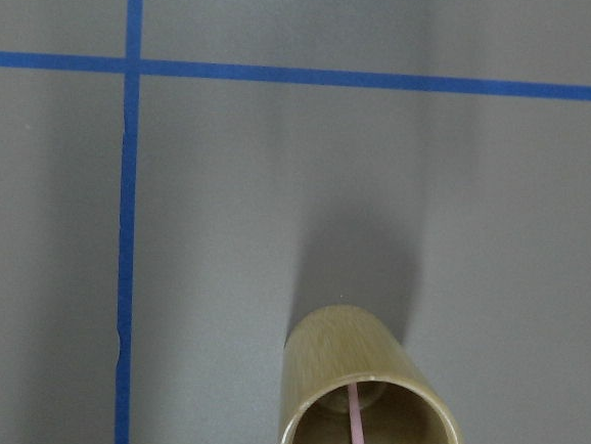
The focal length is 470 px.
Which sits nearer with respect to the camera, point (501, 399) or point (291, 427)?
point (291, 427)

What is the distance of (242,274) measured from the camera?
0.33 meters

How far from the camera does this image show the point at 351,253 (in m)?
0.32

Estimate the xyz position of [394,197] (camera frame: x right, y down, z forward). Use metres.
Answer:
(0.067, -0.016, 0.321)

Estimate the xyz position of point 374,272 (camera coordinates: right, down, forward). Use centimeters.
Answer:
(5.5, 3.5, 32.4)

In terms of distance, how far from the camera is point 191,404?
330mm

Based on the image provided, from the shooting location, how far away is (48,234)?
0.32 metres

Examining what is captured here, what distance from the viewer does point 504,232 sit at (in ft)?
1.05

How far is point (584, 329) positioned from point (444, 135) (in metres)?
0.17

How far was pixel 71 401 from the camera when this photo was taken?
1.086 feet

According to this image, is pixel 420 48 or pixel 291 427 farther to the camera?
pixel 420 48

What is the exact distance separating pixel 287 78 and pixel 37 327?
241 mm

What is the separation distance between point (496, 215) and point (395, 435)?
159 millimetres

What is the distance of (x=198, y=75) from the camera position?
317 mm

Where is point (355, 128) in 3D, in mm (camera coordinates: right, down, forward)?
(40, -63, 318)

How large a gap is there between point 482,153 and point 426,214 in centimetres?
5.5

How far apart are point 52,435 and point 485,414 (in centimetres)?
30.4

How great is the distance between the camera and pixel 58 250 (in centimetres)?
32.5

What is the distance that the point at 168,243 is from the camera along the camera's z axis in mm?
324

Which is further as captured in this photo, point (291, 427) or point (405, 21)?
point (405, 21)

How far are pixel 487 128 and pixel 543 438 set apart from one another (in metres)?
0.22
